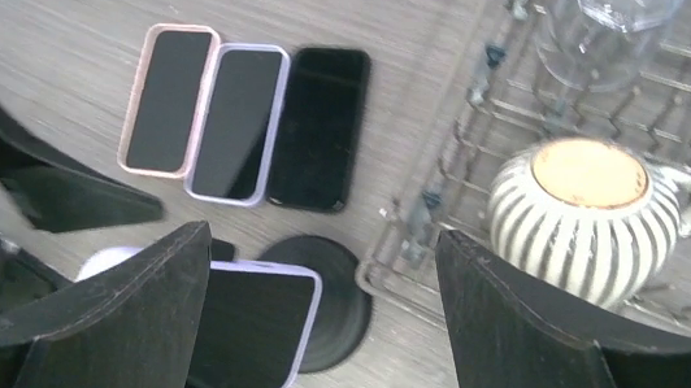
Q: Which direction, left or right, do you sweep the striped mug at [590, 216] to get it farther from the gripper, as the camera sees it?
A: right
Q: Hit the dish rack at [483, 113] from its right side, as seen in the image: would it move toward the picture's middle?
A: yes
